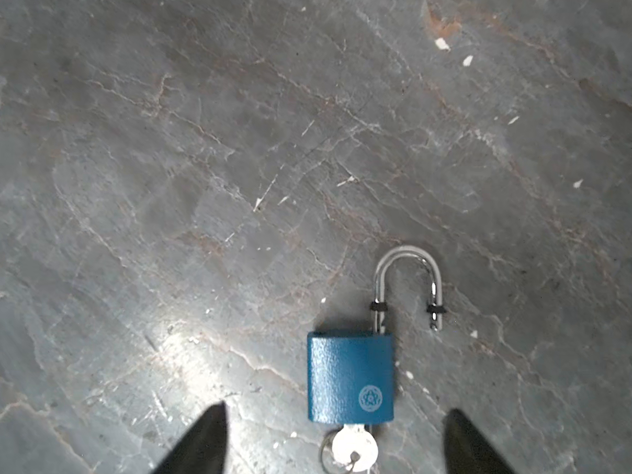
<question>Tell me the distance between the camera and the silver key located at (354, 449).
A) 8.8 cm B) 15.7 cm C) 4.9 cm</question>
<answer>B</answer>
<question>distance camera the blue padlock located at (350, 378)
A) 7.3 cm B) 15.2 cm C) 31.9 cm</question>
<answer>B</answer>
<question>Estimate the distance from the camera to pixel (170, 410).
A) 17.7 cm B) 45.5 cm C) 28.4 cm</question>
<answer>A</answer>
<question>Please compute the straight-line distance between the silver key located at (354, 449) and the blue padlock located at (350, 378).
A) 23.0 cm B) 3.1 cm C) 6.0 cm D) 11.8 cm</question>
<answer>B</answer>
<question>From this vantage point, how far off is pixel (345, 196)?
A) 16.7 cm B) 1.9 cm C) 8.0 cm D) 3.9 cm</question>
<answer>A</answer>
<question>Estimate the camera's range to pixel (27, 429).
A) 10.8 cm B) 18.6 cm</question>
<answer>B</answer>
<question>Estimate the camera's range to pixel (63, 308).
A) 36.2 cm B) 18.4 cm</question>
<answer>B</answer>
